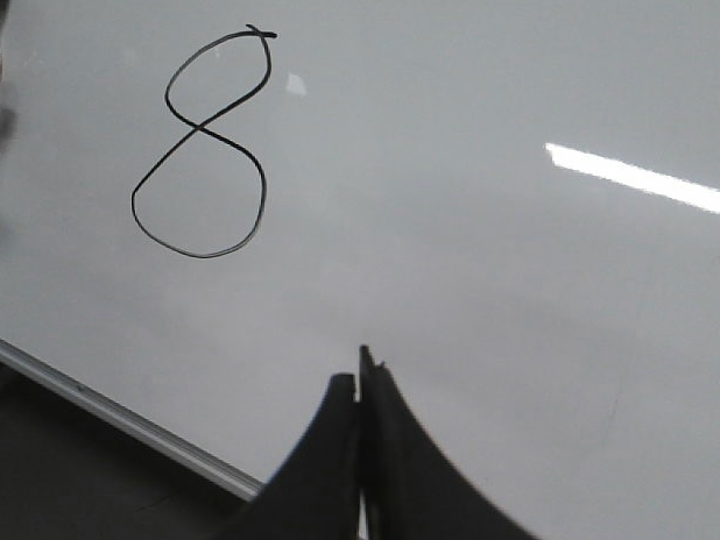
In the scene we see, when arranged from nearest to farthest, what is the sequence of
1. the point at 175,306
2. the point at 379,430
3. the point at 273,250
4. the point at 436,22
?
1. the point at 379,430
2. the point at 436,22
3. the point at 273,250
4. the point at 175,306

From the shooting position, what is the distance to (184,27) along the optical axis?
0.39 meters

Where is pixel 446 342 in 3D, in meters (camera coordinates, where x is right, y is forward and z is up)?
(0.053, 0.350, -0.044)

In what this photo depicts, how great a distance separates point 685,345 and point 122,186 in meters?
0.38

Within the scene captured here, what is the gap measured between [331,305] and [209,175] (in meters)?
0.13

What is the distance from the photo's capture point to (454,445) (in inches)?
13.92

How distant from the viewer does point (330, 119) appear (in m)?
0.36

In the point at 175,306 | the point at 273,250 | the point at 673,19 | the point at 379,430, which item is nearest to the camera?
the point at 379,430

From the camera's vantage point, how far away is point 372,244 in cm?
36.1

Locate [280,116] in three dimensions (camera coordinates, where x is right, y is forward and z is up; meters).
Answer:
(-0.052, 0.374, 0.101)

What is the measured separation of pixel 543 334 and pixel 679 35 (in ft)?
0.56

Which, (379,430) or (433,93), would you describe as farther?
(433,93)

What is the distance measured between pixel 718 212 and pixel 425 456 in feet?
0.92

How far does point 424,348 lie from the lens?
0.35 m

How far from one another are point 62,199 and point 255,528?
44.9 centimetres

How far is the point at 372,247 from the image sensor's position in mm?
361

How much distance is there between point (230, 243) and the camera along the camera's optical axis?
398mm

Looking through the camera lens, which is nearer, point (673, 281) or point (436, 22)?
point (673, 281)

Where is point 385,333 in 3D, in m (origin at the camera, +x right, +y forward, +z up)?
(0.016, 0.363, -0.040)

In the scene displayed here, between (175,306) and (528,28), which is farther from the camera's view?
(175,306)

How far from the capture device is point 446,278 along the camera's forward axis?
34.6 cm

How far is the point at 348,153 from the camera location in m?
0.36

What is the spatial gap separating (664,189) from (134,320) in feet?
1.20
